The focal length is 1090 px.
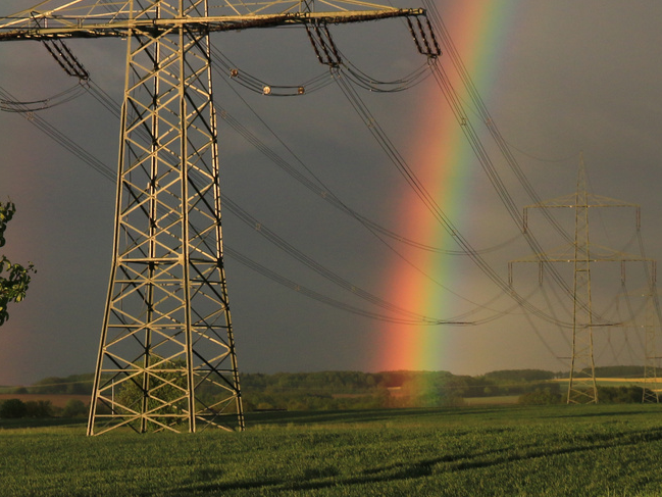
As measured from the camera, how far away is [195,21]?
44027 mm

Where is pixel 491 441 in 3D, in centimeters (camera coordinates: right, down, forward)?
(695, 834, 4669)

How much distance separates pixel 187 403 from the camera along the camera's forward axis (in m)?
50.6

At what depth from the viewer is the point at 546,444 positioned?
144ft

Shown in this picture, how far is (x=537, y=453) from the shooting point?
39.7m

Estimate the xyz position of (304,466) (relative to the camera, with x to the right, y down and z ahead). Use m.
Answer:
(-0.81, 7.16, 36.13)

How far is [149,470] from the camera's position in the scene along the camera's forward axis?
36362mm

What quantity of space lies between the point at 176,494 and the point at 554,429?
29862 millimetres

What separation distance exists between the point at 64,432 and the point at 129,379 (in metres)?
19.1

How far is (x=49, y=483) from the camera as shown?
34356 millimetres

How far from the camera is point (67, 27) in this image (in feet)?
145

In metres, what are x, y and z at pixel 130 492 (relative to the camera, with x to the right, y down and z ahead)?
(-5.31, 6.55, 30.15)

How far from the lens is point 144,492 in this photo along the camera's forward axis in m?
30.2

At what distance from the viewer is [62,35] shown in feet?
147
